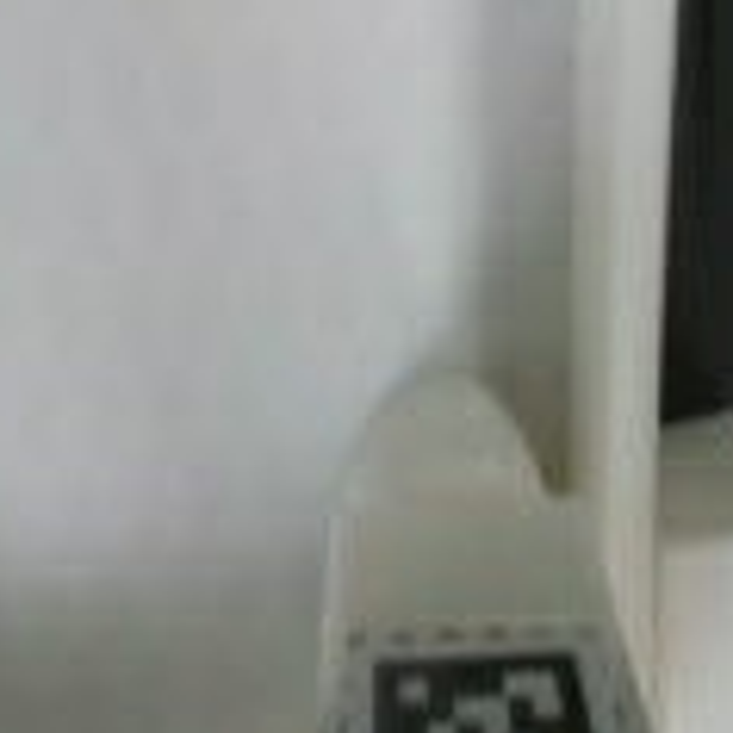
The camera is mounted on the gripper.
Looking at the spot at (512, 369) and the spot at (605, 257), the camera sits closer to the spot at (605, 257).
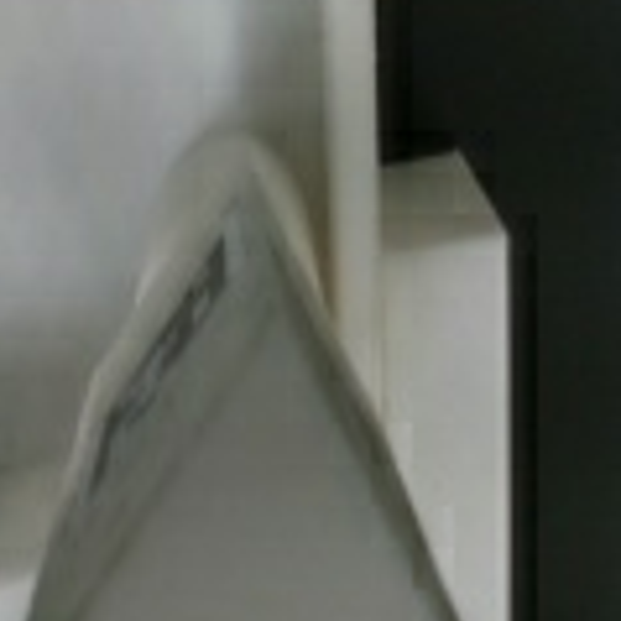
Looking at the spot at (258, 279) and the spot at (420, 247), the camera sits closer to the spot at (258, 279).
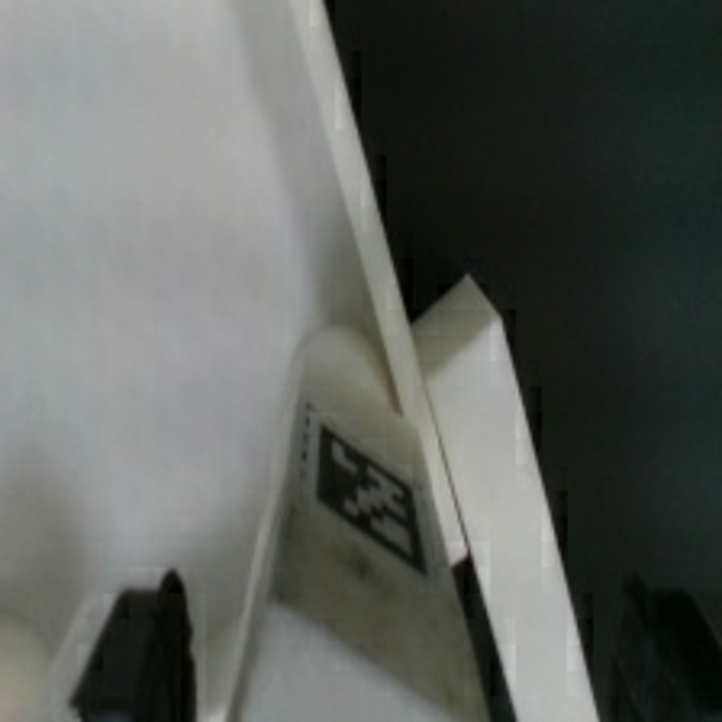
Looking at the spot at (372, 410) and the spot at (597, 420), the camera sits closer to the spot at (372, 410).
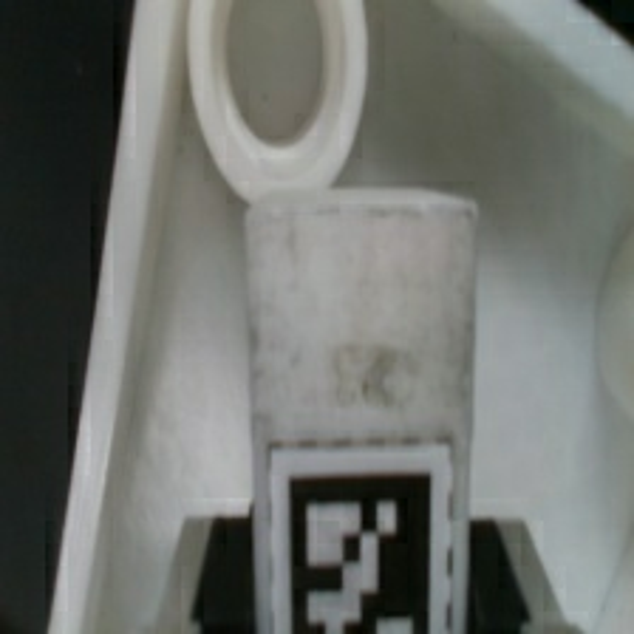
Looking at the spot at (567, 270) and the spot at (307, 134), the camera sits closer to the spot at (307, 134).
